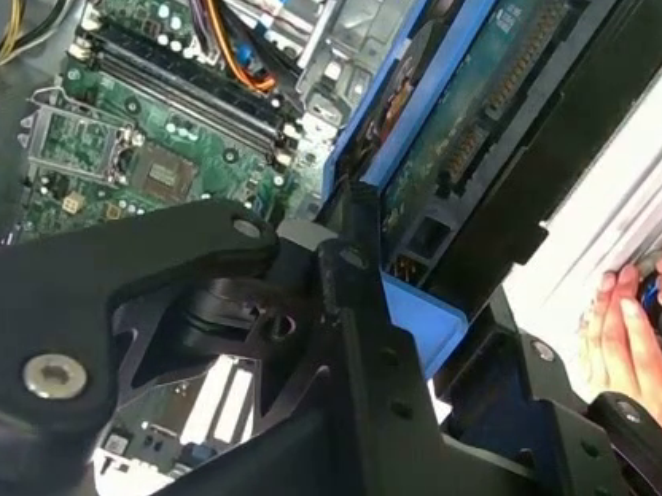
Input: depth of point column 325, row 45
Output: About 0.298 meters.
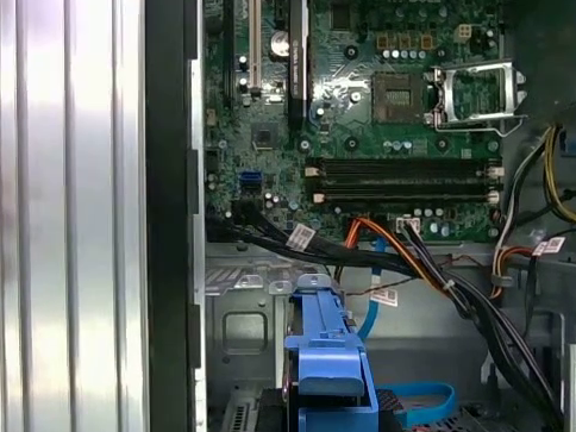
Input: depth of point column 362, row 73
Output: About 0.393 meters.
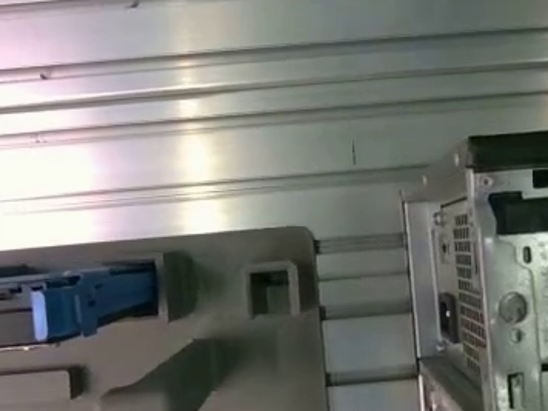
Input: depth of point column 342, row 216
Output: About 0.365 meters.
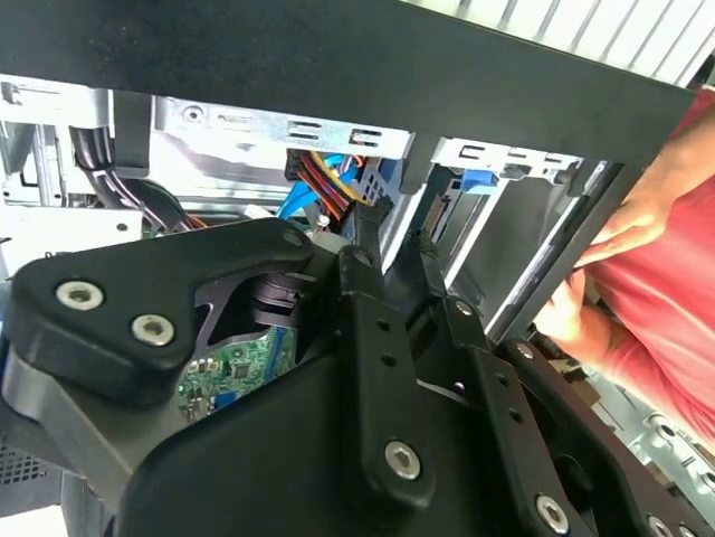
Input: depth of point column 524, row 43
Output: About 0.144 meters.
